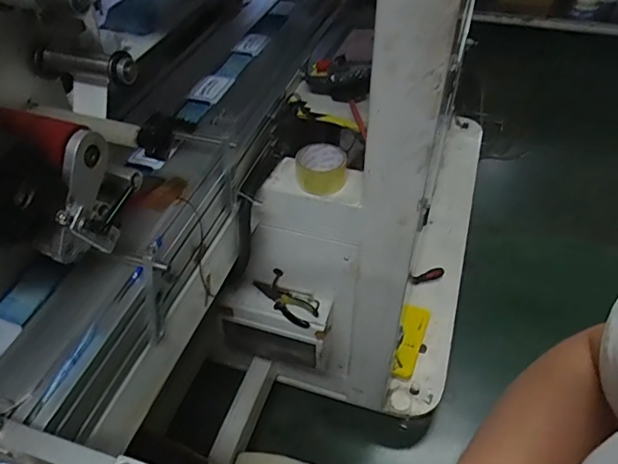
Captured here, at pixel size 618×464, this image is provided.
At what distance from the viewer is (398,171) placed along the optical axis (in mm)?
753

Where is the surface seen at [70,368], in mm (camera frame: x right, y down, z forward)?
(-251, 144, 523)

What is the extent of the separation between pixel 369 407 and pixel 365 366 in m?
0.175

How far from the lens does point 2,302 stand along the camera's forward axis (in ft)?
1.909

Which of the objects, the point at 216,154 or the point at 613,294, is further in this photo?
the point at 613,294

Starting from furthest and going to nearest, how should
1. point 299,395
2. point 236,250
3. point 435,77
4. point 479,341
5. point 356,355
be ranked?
point 479,341, point 299,395, point 356,355, point 236,250, point 435,77

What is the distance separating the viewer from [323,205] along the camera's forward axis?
84.4cm

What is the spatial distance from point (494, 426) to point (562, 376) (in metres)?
0.063

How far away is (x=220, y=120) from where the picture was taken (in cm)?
83.1

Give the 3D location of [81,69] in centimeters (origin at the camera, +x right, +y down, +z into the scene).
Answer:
(-27.0, -19.3, 58.7)

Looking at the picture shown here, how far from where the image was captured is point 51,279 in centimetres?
60.0

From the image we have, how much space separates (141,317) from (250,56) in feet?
1.940

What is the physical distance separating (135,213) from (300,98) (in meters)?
0.426

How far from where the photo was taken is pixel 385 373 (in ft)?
3.910

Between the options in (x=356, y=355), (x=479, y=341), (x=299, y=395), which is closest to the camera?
(x=356, y=355)

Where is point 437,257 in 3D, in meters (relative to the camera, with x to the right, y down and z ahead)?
(0.416, 0.081, 1.603)

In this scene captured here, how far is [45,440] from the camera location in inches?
17.25

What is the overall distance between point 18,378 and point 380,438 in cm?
105.1

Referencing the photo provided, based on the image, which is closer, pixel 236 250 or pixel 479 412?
pixel 236 250

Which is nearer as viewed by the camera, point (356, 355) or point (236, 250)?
point (236, 250)

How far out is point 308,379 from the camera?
1.277 metres

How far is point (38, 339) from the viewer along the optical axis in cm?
54.5

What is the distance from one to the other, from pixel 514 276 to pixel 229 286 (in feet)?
3.567
